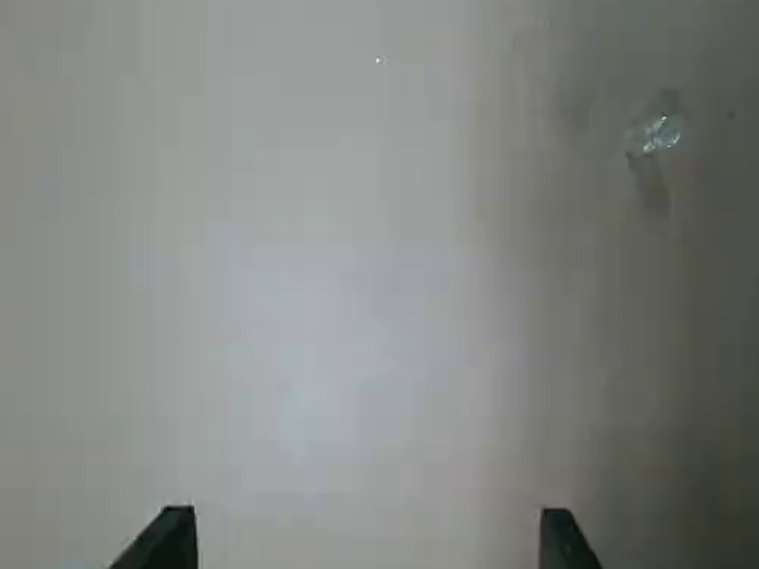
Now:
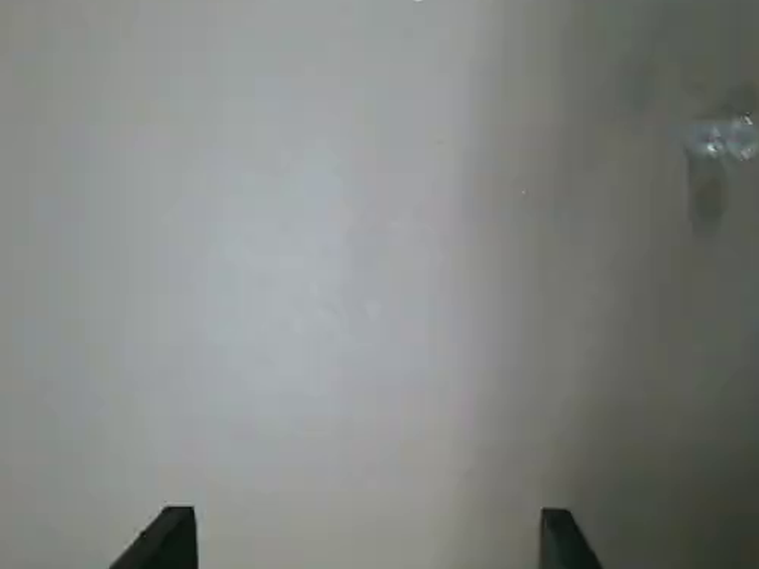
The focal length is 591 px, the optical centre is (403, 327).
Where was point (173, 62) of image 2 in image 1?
[181, 135]
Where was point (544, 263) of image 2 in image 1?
[521, 269]
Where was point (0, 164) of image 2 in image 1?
[39, 238]
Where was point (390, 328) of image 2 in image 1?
[391, 344]
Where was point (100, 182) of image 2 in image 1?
[126, 244]
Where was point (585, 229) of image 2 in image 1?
[553, 236]
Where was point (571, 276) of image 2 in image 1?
[547, 279]
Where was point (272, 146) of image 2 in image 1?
[271, 195]
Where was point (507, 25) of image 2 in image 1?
[460, 70]
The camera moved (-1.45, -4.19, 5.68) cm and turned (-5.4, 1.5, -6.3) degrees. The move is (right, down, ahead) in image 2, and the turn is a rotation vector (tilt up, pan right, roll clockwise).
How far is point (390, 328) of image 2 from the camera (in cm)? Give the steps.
In image 1: (391, 344)
Lens distortion: small
Without the rotation = (391, 344) rotated by (5.4, -1.5, 6.3) degrees = (377, 286)
Disparity in y = 286 - 328 = -42 px
Pixels from centre = 286 - 327 = -41 px
Depth = (focal length × move down - pixels from centre × move ahead) / disparity = (591 × (-4.19) - (-41) × 5.68) / (-42) = (-2476.29 - (-232.88)) / (-42) = -2243.41 / (-42) = 53.4 cm
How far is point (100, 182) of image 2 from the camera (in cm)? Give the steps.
In image 1: (126, 244)
Lens distortion: small
Without the rotation = (126, 244) rotated by (5.4, -1.5, 6.3) degrees = (115, 153)
Disparity in y = 153 - 182 = -29 px
Pixels from centre = 153 - 327 = -174 px
Depth = (focal length × move down - pixels from centre × move ahead) / disparity = (591 × (-4.19) - (-174) × 5.68) / (-29) = (-2476.29 - (-988.32)) / (-29) = -1487.97 / (-29) = 51.3 cm
